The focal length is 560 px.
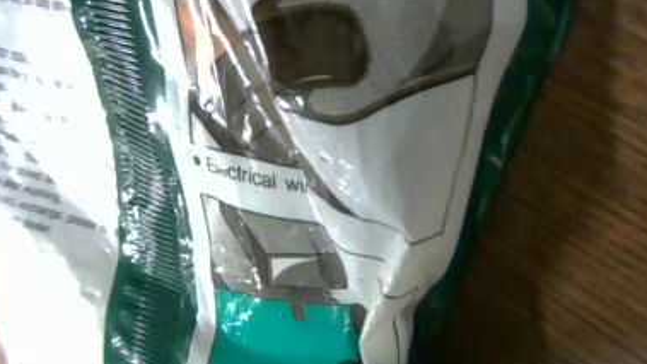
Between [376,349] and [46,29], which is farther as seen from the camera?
[46,29]

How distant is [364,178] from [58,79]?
6.0 cm

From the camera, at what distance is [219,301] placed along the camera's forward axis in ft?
0.299

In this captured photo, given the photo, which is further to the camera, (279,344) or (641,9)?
(279,344)

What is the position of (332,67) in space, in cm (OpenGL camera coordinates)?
(0.1, 1.4, -6.6)

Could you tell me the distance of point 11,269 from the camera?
0.381 feet

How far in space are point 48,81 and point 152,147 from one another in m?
0.026

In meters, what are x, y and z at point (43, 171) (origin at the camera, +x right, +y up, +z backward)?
(-0.050, 0.002, -0.106)

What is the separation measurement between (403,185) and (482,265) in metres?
0.021

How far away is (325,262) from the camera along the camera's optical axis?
7.9cm

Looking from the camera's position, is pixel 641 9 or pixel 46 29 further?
pixel 46 29

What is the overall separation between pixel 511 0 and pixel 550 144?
0.065ft

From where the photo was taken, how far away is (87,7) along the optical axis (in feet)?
0.292

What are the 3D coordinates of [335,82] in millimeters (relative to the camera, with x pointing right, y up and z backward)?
(2, 12, -67)

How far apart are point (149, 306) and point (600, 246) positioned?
0.246ft

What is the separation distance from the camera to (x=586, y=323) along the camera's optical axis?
7.2 centimetres

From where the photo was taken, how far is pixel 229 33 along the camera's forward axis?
72mm

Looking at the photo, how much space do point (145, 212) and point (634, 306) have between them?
0.076 metres

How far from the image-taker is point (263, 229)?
82 millimetres

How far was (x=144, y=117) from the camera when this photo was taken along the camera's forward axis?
89mm

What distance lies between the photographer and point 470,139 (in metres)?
0.067
